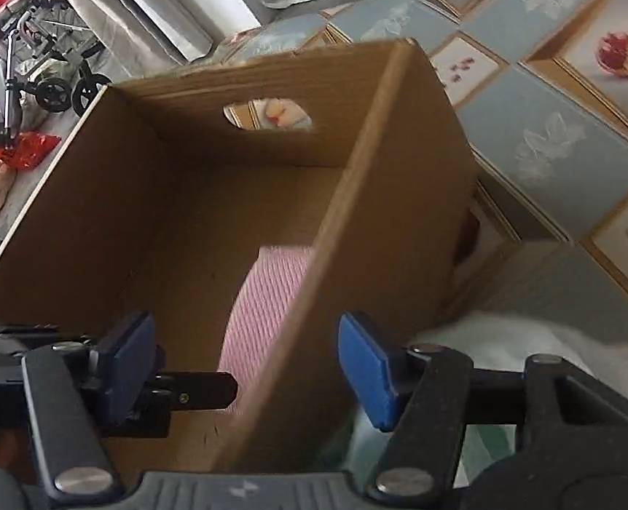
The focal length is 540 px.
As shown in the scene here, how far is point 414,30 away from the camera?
0.462 metres

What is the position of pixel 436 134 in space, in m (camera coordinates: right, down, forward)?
(0.069, -0.066, 0.294)

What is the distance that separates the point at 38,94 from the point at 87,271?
1.911m

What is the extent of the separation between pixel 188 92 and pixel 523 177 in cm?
25.2

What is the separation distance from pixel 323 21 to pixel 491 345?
445 mm

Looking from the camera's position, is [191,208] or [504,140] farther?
[191,208]

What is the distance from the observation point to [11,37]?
1478 millimetres

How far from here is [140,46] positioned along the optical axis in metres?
1.618

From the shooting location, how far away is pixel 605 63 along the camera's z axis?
33.9cm

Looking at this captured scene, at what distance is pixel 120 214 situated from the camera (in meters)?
0.456

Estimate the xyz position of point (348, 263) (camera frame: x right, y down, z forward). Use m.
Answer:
(0.015, 0.004, 0.242)

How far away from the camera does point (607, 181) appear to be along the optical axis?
302 mm

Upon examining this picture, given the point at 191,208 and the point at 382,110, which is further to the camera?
the point at 191,208

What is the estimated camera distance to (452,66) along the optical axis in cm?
41.7

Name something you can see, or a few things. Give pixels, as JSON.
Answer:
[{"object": "white bag", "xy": [594, 370]}]

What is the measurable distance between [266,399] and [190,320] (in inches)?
8.45

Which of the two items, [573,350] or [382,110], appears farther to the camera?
[382,110]

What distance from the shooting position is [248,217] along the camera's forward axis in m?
0.433
